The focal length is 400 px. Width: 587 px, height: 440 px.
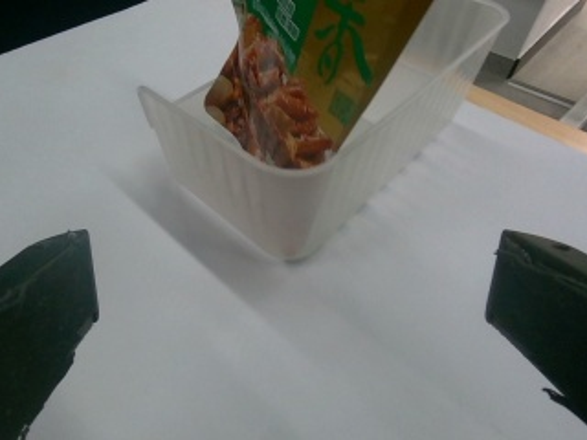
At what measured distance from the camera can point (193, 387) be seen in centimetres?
20.7

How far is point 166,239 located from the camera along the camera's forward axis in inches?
10.46

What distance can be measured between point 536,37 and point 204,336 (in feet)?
6.004

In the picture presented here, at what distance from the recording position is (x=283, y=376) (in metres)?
0.214

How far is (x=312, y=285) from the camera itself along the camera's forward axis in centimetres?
25.0

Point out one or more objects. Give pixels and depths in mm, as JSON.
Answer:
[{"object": "packet", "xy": [299, 74], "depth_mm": 206}, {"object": "box", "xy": [299, 197], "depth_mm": 193}]

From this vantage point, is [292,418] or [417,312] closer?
[292,418]

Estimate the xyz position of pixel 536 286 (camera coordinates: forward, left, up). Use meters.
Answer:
(0.079, -0.045, -0.013)

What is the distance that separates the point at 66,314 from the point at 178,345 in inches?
6.32

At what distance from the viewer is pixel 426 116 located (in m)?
0.271

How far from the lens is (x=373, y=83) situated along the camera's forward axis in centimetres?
17.4

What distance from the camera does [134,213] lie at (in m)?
0.279

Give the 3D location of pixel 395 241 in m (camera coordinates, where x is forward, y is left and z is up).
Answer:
(0.274, -0.067, -0.014)

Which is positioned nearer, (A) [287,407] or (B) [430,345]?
(A) [287,407]

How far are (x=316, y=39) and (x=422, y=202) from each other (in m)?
0.154

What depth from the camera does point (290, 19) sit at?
0.200m

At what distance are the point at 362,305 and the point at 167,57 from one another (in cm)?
33.2

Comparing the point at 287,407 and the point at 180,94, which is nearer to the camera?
the point at 287,407
